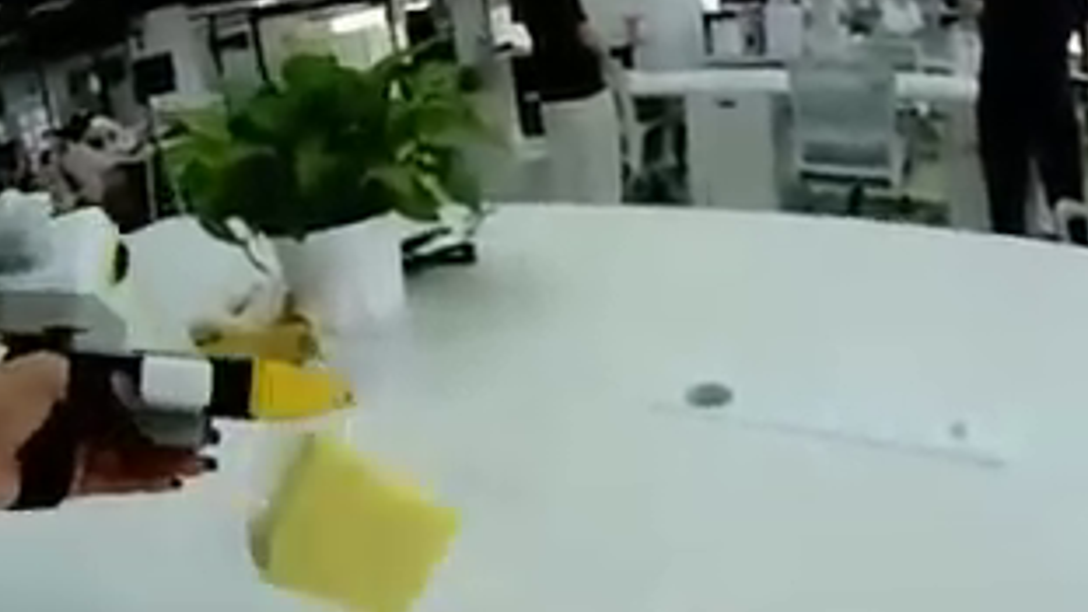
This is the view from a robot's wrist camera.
Input: width of the yellow silicone block at (348, 533) in m? Tell me briefly.
Output: The physical width of the yellow silicone block at (348, 533) comes out to 0.083 m.
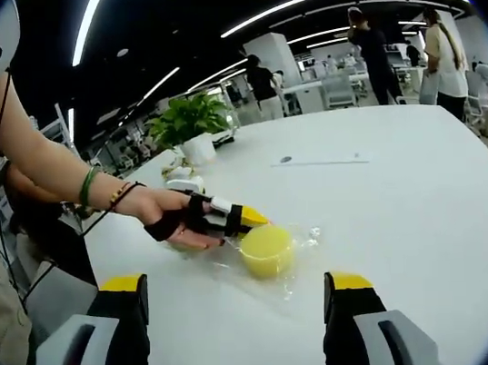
Input: width of the round yellow block at (267, 245) in m? Tell me briefly.
Output: The physical width of the round yellow block at (267, 245) comes out to 0.069 m.
